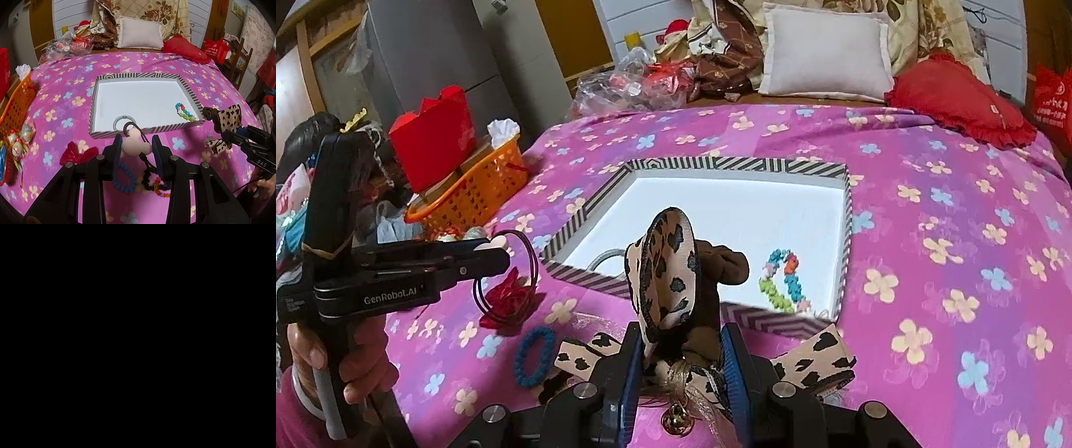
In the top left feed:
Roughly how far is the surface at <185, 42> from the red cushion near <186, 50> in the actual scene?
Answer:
131 mm.
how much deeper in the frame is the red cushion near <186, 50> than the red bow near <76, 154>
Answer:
466 mm.
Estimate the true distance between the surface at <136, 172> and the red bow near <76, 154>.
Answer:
140 mm.
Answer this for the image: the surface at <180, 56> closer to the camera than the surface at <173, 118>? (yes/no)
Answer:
No.
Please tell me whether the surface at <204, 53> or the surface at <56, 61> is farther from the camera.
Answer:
The surface at <204, 53>.
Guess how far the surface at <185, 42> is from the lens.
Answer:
709 mm.
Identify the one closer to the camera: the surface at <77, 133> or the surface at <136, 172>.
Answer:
The surface at <136, 172>.
